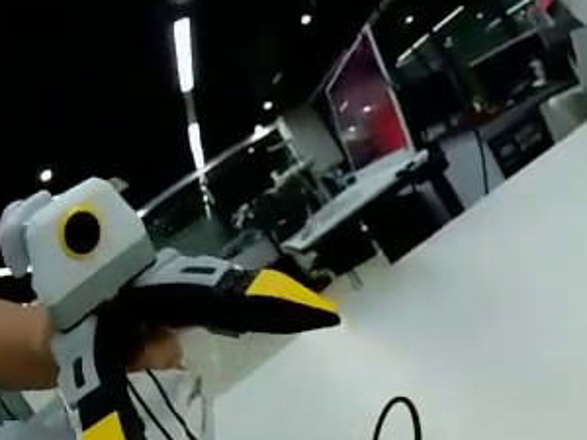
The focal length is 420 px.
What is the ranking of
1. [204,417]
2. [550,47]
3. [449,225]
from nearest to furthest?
[449,225], [204,417], [550,47]

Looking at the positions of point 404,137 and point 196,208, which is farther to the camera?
point 196,208

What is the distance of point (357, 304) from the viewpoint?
1.750ft

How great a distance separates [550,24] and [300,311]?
2494mm

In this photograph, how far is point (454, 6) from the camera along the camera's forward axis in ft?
10.46

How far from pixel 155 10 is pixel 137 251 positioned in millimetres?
2816

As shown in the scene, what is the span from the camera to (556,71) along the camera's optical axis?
6.004ft

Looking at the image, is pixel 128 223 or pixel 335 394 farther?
pixel 335 394

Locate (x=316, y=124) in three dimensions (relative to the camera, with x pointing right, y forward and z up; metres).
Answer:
(0.211, 4.410, 1.030)

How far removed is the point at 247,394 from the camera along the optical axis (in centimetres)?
48.2

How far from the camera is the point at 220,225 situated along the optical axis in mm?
4367

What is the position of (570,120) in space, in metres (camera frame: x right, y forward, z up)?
(1.330, 1.680, 0.536)

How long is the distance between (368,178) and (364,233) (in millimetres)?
2079

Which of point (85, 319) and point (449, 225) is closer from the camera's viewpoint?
point (85, 319)

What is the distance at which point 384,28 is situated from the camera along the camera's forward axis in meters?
3.69

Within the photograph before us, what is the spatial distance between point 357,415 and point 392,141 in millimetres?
484

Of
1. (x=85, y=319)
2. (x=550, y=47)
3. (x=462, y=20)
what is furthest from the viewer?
(x=462, y=20)

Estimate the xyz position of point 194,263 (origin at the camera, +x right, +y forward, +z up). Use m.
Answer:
(-0.060, 0.243, -0.024)

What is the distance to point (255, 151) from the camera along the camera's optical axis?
14.601 ft

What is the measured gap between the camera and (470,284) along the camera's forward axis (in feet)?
1.25

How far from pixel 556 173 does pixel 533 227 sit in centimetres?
18.8

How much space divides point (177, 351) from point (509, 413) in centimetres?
22.5

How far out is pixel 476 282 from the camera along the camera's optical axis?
37.8cm
